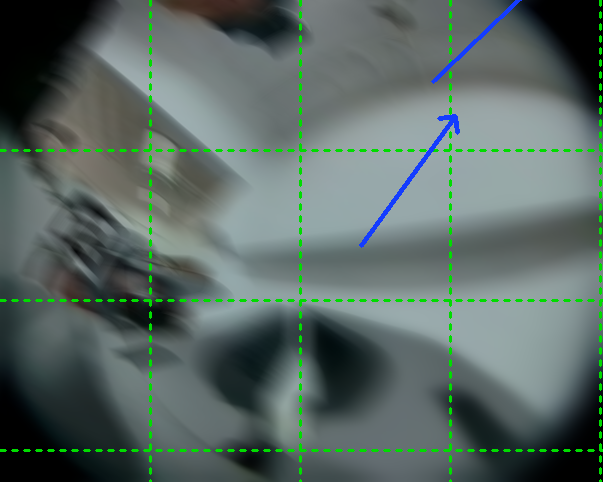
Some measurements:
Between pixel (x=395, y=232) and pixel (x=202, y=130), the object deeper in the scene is pixel (x=202, y=130).
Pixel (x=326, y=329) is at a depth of 3 inches.
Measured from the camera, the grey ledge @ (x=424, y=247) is 16 inches away.
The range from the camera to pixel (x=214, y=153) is 39 inches.
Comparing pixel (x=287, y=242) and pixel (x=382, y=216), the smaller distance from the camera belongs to pixel (x=382, y=216).
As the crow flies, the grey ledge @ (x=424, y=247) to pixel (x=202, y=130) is 67 inches.
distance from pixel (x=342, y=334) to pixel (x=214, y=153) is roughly 57 inches
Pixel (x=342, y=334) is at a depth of 3 inches.
